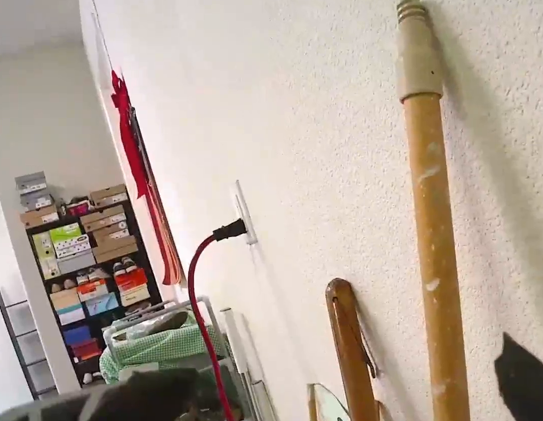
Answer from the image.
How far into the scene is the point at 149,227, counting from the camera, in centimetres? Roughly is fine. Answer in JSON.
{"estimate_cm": 274}

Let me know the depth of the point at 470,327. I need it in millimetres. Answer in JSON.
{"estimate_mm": 371}

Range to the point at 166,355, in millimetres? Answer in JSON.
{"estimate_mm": 1268}

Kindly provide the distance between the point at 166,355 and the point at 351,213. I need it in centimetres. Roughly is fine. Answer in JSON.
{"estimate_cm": 91}

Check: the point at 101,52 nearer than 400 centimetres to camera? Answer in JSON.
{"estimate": true}

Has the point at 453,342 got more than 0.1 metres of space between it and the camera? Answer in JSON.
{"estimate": true}

